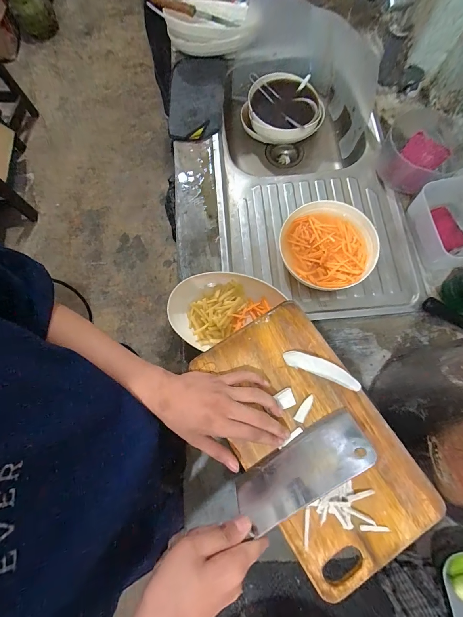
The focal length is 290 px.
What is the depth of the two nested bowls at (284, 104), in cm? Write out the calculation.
Endpoints: (246, 108), (324, 108)
Real size ~ 21.6 cm
Size in pixels = 324 - 246 = 78 px
Distance = focal length * real size / size in pixels = 290 * 21.6 / 78 = 80.3 cm
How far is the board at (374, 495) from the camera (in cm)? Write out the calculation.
Endpoints: (237, 331), (390, 562)
Real size ~ 34.6 cm
Size in pixels = sqrt((390 - 237)**2 + (562 - 331)**2) = 277 px
Distance = focal length * real size / size in pixels = 290 * 34.6 / 277 = 36.2 cm
